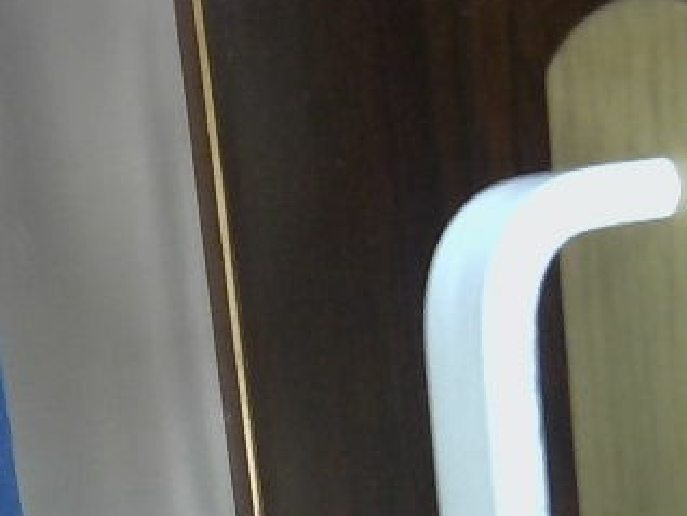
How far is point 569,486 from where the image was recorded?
0.161m

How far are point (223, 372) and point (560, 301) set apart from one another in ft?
0.476

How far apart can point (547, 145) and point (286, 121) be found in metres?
0.085

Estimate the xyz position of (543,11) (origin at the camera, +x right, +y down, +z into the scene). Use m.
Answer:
(0.031, -0.038, 0.164)

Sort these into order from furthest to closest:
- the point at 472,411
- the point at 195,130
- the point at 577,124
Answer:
1. the point at 195,130
2. the point at 577,124
3. the point at 472,411

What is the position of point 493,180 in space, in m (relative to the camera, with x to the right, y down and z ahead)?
(0.025, -0.013, 0.179)

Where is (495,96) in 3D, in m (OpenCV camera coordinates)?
(0.025, -0.027, 0.176)

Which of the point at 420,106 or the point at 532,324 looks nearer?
the point at 532,324

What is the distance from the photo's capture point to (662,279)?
0.143 meters

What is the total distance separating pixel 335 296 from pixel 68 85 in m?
0.094

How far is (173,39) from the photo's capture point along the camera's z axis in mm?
277

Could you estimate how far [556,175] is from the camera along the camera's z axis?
0.136m

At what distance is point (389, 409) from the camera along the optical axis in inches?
8.56

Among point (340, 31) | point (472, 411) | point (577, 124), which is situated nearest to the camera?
point (472, 411)

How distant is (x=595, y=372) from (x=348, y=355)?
0.274 feet

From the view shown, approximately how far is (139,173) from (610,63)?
0.154 m

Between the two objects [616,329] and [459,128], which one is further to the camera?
[459,128]

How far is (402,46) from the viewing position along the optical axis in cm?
19.7

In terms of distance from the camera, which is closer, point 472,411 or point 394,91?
point 472,411

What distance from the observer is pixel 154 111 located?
275 mm

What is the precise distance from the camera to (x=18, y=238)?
25.5cm

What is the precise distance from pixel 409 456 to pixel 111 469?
0.098 m

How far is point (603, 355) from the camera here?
0.497ft
